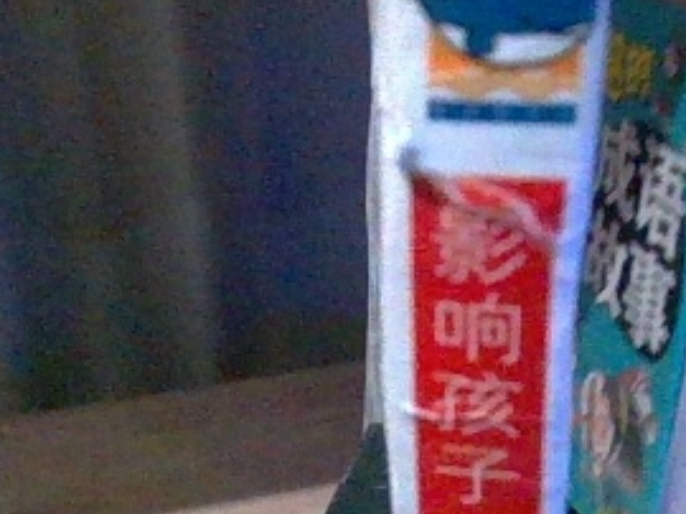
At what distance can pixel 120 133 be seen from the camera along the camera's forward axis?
64.7 cm

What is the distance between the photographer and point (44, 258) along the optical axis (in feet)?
2.192

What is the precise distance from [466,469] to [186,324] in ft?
2.158

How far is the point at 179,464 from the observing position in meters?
0.579

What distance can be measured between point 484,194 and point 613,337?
14.99 inches

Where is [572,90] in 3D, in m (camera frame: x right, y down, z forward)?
(0.012, -0.009, 0.052)

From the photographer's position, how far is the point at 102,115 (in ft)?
2.100

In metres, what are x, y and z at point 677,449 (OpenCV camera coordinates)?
(0.130, 0.075, 0.394)

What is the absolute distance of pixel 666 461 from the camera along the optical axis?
15.54 inches

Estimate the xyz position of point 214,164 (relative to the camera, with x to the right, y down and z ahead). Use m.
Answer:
(-0.084, -0.061, 0.667)

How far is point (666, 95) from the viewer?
36.2 cm

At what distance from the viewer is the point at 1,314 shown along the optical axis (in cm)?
67.7

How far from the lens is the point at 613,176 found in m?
0.410

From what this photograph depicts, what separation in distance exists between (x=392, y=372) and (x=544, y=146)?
1.6 centimetres

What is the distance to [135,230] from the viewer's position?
674 mm
